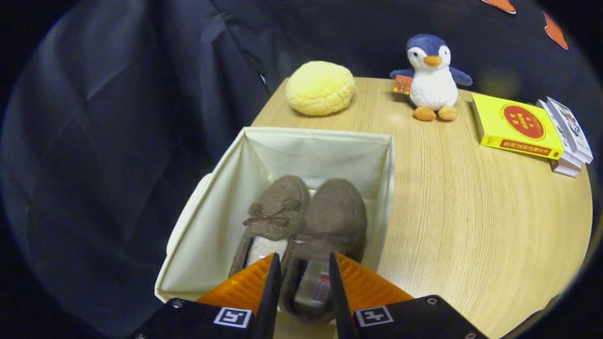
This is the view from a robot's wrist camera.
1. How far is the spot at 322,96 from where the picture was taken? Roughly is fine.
Approximately 43 centimeters.
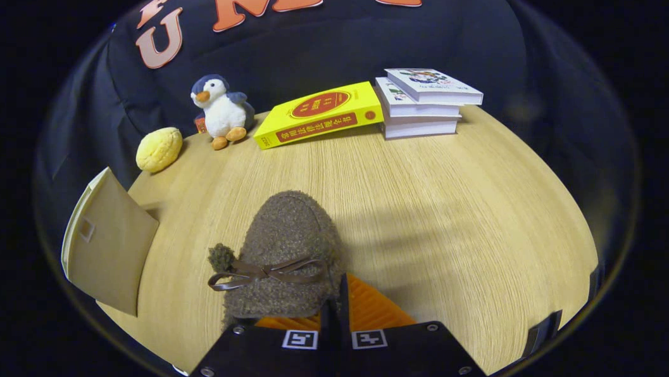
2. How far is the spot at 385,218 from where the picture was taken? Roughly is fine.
Approximately 25 centimeters.
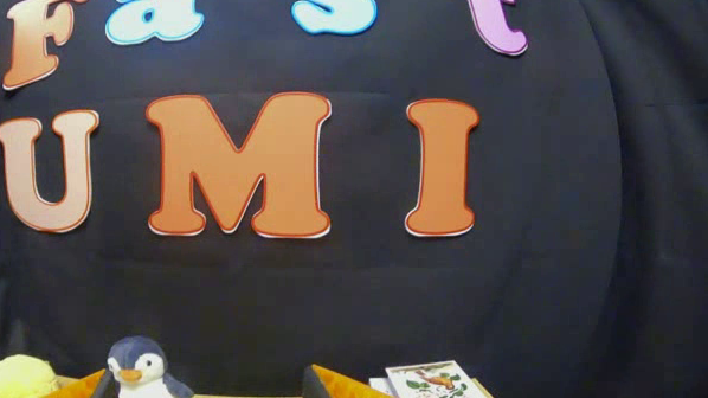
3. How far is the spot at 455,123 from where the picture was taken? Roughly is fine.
Approximately 77 centimeters.
